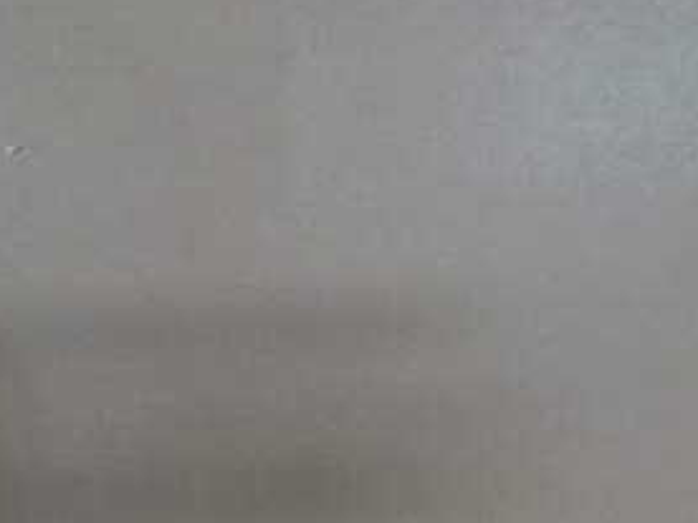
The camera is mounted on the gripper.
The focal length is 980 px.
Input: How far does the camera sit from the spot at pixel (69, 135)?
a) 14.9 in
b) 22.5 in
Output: b
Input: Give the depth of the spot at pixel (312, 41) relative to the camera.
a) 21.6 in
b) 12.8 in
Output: a
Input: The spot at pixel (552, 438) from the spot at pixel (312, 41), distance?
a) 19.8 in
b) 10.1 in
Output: b
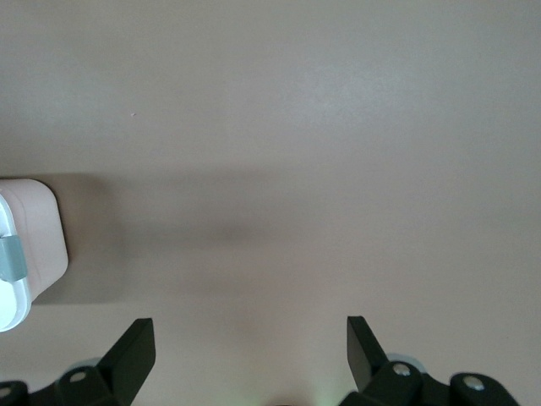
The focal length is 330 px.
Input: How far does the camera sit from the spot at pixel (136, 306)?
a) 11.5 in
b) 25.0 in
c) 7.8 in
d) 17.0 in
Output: b
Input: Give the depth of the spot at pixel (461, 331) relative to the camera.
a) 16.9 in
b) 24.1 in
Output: b
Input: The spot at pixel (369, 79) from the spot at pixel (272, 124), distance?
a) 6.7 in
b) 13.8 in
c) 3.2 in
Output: a
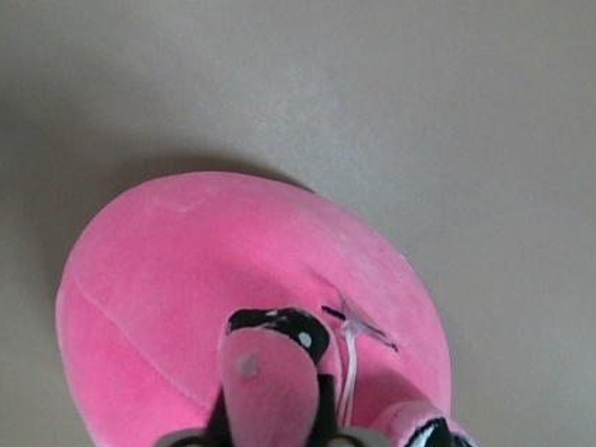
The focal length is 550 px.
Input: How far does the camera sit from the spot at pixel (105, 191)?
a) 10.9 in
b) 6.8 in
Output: a
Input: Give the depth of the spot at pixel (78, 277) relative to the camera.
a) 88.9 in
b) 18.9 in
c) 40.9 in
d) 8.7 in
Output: d
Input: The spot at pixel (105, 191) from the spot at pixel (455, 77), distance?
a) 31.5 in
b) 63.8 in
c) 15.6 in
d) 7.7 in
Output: d
